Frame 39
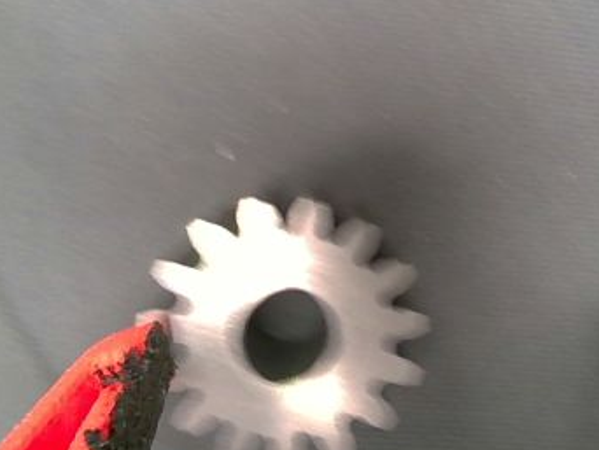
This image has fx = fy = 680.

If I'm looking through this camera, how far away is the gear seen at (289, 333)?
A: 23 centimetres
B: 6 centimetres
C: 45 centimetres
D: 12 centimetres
D
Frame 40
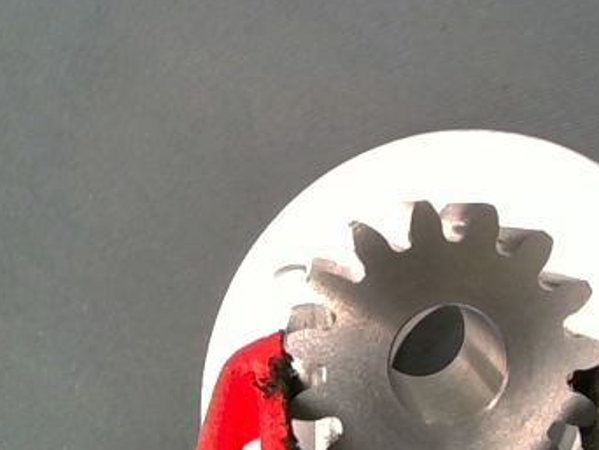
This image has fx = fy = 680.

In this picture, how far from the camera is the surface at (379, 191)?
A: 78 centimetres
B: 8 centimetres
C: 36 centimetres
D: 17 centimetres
D
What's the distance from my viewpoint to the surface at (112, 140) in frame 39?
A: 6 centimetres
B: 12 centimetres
B
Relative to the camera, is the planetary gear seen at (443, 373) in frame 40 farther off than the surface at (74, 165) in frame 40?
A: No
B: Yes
A
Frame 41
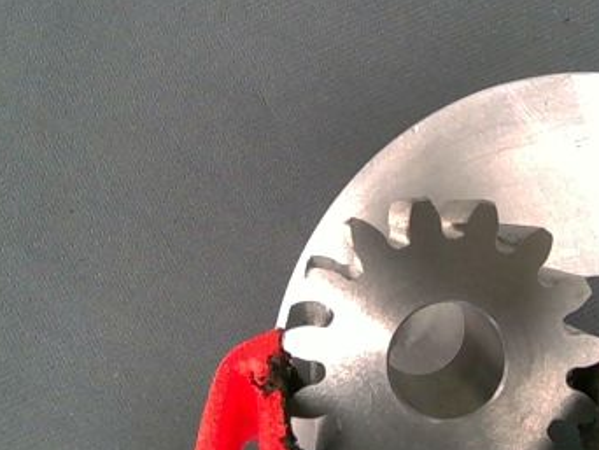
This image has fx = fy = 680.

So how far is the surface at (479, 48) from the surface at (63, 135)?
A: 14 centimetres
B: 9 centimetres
B
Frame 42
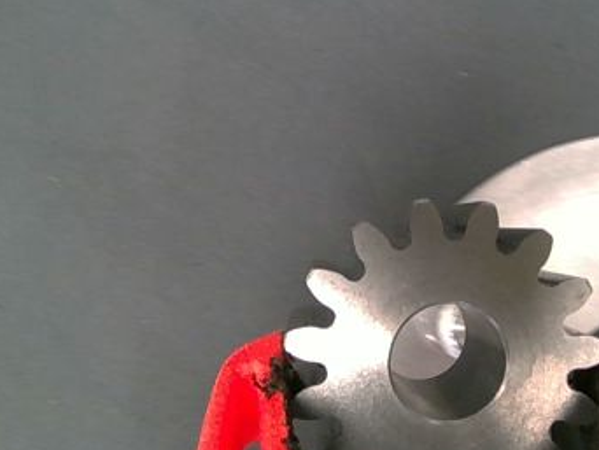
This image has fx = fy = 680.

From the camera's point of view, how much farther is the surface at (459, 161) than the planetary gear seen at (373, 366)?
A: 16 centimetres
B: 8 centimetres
B
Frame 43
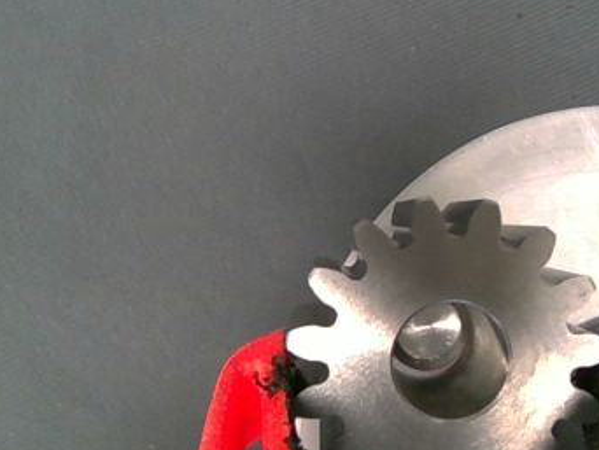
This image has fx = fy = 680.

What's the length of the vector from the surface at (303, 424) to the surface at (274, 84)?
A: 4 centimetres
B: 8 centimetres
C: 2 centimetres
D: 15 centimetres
B
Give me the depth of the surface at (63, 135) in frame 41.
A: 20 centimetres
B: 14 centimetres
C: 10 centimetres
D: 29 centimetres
B
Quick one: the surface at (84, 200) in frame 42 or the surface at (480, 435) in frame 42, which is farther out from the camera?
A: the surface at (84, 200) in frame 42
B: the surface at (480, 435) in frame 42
A
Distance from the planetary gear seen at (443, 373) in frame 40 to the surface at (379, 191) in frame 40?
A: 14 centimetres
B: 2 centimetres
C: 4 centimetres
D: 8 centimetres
D
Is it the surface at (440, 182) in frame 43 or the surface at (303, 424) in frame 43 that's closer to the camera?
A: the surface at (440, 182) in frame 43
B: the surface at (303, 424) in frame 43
B
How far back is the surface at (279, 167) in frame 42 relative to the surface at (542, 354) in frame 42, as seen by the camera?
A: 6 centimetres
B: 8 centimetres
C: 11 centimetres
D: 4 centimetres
B
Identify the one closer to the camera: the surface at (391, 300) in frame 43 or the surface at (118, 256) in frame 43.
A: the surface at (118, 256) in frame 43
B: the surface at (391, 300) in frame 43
B
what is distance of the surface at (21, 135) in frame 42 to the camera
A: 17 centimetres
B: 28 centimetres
A
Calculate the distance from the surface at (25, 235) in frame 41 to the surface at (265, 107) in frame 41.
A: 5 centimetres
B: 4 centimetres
A
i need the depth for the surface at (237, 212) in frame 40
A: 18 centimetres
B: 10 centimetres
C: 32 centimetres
A
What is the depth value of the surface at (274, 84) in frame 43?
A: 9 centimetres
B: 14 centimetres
B
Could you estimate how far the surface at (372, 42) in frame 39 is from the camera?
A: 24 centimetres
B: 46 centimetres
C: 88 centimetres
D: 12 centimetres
D
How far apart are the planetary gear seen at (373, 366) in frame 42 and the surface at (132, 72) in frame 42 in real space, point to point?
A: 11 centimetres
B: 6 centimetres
A
